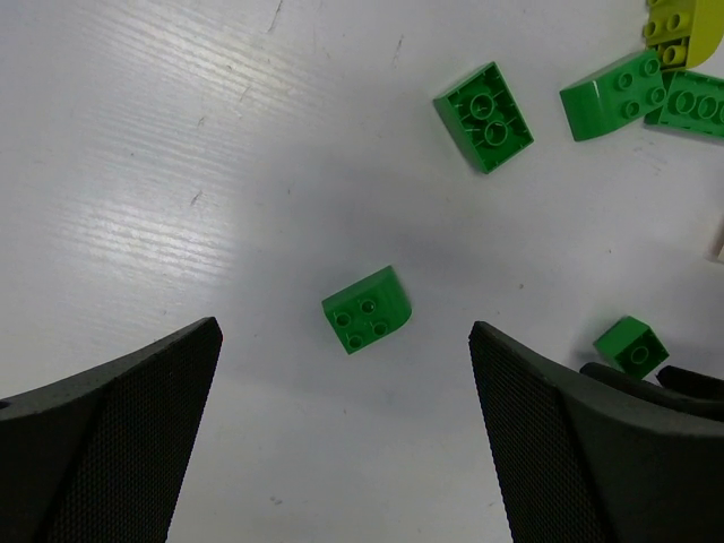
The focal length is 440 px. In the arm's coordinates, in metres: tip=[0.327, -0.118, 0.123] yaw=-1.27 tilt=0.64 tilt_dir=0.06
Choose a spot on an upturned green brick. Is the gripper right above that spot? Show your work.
Upturned green brick: at (484, 115)
Going straight down, the gripper lands at: (318, 254)
Gap right in the image: about 0.086 m
Gap up in the image: about 0.076 m
Image right, in the arm's axes = (cos(yaw), sin(yaw)) = (cos(-1.27), sin(-1.27)) = (0.296, -0.955)
Image up, in the arm's axes = (-sin(yaw), cos(yaw)) = (0.955, 0.296)
Move = gap right * image right + gap up * image up = 0.086 * (0.296, -0.955) + 0.076 * (0.955, 0.296) = (0.098, -0.060) m
New position = tip + move = (0.327, -0.118) + (0.098, -0.060) = (0.425, -0.178) m
Distance to move = sqrt(0.098^2 + (-0.060)^2) = 0.115 m
Lined up (within 0.02 m)? 0.115 >= 0.02, so no
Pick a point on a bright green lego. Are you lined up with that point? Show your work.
Bright green lego: at (367, 309)
Going straight down, the gripper lands at: (318, 254)
Gap right in the image: about 0.026 m
Gap up in the image: about -0.030 m
Image right, in the arm's axes = (cos(yaw), sin(yaw)) = (cos(-1.27), sin(-1.27)) = (0.296, -0.955)
Image up, in the arm's axes = (-sin(yaw), cos(yaw)) = (0.955, 0.296)
Move = gap right * image right + gap up * image up = 0.026 * (0.296, -0.955) + (-0.030) * (0.955, 0.296) = (-0.021, -0.034) m
New position = tip + move = (0.327, -0.118) + (-0.021, -0.034) = (0.306, -0.152) m
Distance to move = sqrt((-0.021)^2 + (-0.034)^2) = 0.040 m
Lined up (within 0.02 m)? 0.040 >= 0.02, so no
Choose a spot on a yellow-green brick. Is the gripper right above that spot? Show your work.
Yellow-green brick: at (677, 28)
Going straight down, the gripper lands at: (318, 254)
Gap right in the image: about 0.187 m
Gap up in the image: about 0.120 m
Image right, in the arm's axes = (cos(yaw), sin(yaw)) = (cos(-1.27), sin(-1.27)) = (0.296, -0.955)
Image up, in the arm's axes = (-sin(yaw), cos(yaw)) = (0.955, 0.296)
Move = gap right * image right + gap up * image up = 0.187 * (0.296, -0.955) + 0.120 * (0.955, 0.296) = (0.170, -0.143) m
New position = tip + move = (0.327, -0.118) + (0.170, -0.143) = (0.497, -0.261) m
Distance to move = sqrt(0.170^2 + (-0.143)^2) = 0.222 m
Lined up (within 0.02 m)? 0.222 >= 0.02, so no
